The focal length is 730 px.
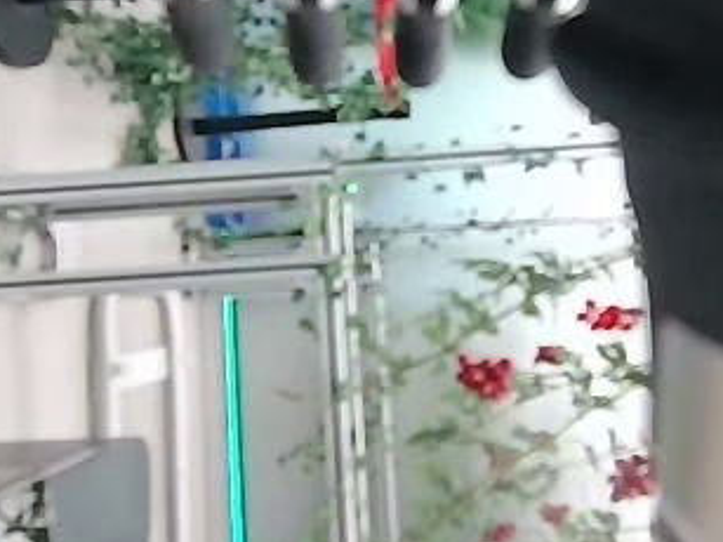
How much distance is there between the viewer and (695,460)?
91mm

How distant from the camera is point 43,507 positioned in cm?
77.5

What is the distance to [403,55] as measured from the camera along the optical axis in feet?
0.60

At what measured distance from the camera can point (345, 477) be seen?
3.826 ft

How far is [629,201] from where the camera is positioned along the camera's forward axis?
85mm

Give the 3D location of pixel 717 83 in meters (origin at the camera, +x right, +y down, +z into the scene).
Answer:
(0.033, -0.017, 0.067)

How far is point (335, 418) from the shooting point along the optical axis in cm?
123.6

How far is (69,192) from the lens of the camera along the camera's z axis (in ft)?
5.40

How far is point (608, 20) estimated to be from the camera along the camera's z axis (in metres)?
0.07

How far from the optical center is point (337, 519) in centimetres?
114.2
